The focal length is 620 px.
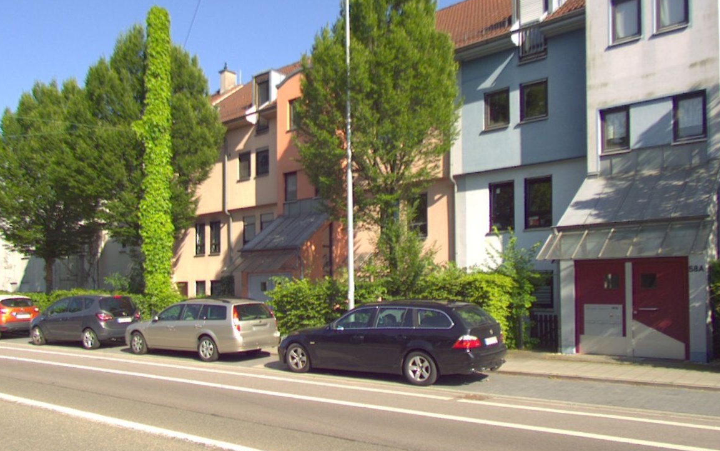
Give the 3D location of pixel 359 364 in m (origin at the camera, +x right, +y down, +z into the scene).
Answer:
(-0.03, 2.61, 11.90)

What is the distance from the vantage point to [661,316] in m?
14.1

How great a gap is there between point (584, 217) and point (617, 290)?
1865 mm

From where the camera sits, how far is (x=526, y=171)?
1926 centimetres

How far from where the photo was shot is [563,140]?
18400 mm

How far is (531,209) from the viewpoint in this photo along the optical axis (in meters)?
19.4

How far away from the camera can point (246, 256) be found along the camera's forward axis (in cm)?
2247

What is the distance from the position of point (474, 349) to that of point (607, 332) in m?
5.27

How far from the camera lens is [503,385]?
1169 centimetres

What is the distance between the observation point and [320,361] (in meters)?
12.6

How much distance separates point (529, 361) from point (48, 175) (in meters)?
18.1

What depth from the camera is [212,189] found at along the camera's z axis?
2811 centimetres

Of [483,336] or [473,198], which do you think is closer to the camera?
[483,336]

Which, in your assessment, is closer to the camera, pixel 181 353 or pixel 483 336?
pixel 483 336

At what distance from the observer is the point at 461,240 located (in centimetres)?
2036

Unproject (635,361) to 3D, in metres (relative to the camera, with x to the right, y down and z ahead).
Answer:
(5.89, 2.89, 14.04)

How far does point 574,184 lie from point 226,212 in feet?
48.5

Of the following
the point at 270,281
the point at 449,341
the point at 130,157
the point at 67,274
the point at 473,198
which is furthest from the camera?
the point at 67,274

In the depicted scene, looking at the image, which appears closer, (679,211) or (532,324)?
(679,211)

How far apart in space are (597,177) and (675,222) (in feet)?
10.9

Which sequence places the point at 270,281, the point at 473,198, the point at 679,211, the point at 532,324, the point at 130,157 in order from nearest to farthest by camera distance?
the point at 679,211
the point at 532,324
the point at 270,281
the point at 473,198
the point at 130,157

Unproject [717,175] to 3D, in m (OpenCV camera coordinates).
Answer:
(7.87, -1.03, 15.00)

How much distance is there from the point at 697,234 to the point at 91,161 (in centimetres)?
1864
